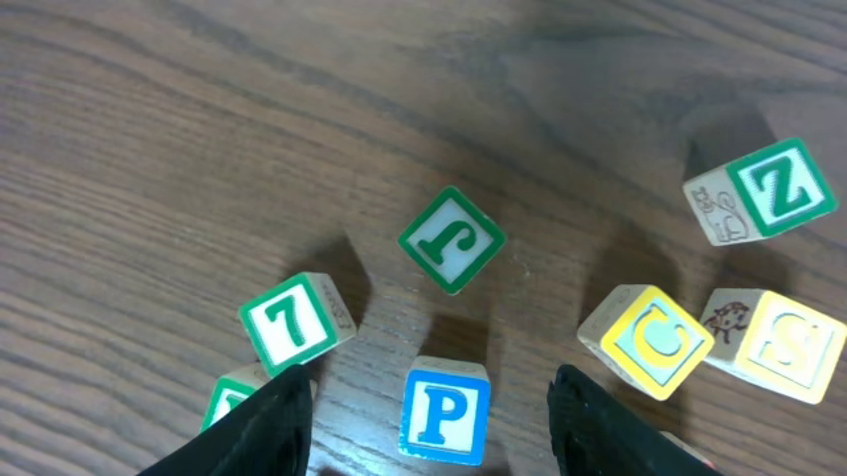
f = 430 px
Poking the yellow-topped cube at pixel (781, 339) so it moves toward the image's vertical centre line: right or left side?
Right

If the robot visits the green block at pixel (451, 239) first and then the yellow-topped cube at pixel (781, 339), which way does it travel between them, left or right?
Right

